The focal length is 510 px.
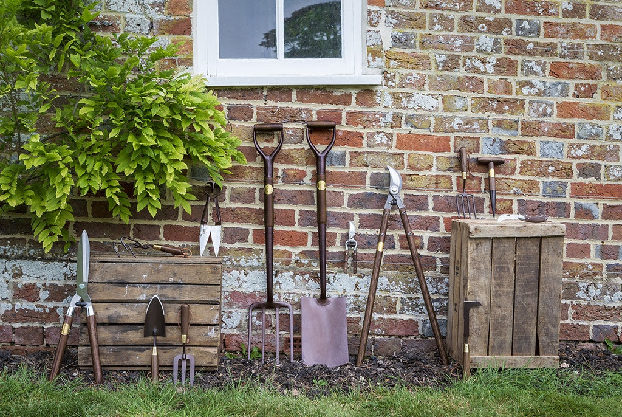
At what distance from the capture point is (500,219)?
2.70 metres

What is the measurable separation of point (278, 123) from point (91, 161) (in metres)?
0.99

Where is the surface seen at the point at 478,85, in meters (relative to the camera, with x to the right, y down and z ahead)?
(0.95, -0.70, 2.90)

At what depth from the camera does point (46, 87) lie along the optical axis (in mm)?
2479

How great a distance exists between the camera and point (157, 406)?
2104 millimetres

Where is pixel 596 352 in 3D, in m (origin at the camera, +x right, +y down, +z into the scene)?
(1.62, 0.82, 2.92)

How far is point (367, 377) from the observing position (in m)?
2.56

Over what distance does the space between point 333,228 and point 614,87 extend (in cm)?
181

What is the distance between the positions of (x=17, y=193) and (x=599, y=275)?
316cm

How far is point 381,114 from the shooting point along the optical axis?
2.89 meters

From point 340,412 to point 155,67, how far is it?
2.01 m

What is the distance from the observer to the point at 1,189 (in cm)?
258

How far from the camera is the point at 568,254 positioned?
117 inches

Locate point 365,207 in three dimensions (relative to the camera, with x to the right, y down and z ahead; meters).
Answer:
(0.31, -0.01, 2.90)

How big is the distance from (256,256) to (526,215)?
1571 millimetres

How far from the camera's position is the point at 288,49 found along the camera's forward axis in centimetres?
297

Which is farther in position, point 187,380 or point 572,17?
point 572,17

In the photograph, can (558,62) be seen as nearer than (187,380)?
No

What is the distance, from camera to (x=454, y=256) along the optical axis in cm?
277

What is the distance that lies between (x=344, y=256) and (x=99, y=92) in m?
1.52
